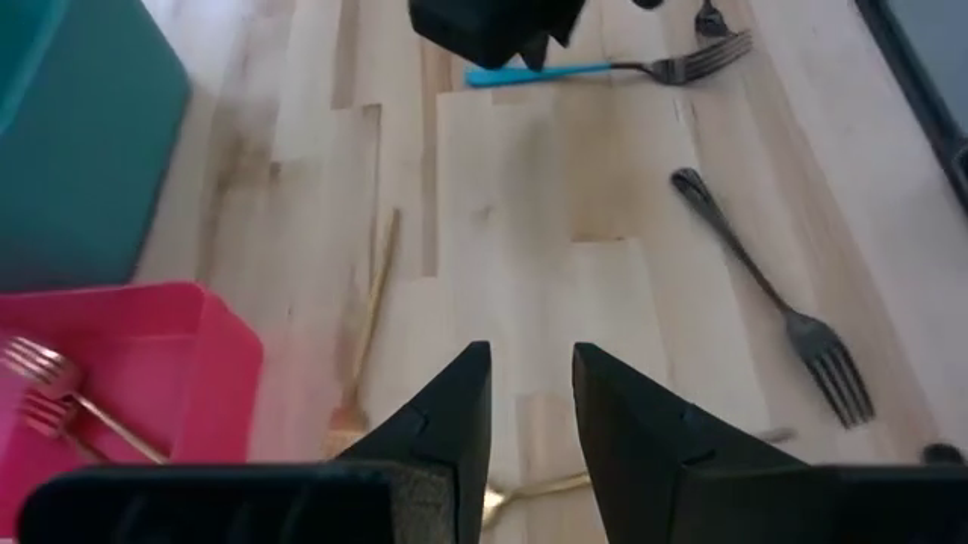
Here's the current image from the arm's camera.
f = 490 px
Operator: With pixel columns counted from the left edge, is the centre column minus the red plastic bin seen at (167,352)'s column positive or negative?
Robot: positive
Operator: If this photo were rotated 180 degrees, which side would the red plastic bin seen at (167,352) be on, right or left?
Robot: right
